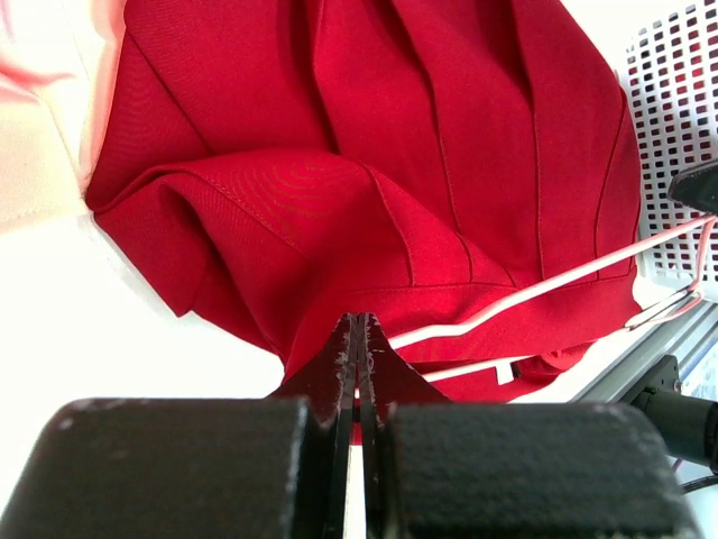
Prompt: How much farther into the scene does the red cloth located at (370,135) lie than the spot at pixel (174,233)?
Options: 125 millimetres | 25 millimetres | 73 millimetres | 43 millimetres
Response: 43 millimetres

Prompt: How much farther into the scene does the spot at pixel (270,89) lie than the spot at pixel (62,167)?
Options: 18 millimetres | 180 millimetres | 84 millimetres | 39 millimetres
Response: 39 millimetres

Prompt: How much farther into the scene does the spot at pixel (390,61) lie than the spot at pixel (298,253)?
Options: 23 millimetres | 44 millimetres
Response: 44 millimetres

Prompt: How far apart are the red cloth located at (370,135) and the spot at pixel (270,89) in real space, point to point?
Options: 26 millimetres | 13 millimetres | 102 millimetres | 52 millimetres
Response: 52 millimetres

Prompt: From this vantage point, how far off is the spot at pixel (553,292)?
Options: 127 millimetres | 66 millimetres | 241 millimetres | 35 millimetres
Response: 241 millimetres

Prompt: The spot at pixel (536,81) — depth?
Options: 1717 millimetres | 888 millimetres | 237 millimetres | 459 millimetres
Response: 237 millimetres

